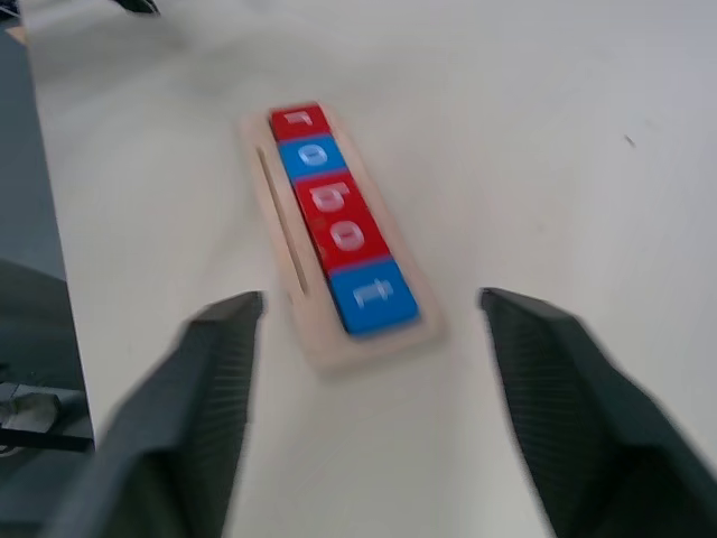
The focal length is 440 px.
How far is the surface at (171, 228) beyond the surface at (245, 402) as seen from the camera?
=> 0.137 m
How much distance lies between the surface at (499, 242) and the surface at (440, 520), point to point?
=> 0.125 m
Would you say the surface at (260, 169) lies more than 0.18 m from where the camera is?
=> yep
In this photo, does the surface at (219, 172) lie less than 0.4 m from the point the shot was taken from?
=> yep
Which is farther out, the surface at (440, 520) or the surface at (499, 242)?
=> the surface at (499, 242)
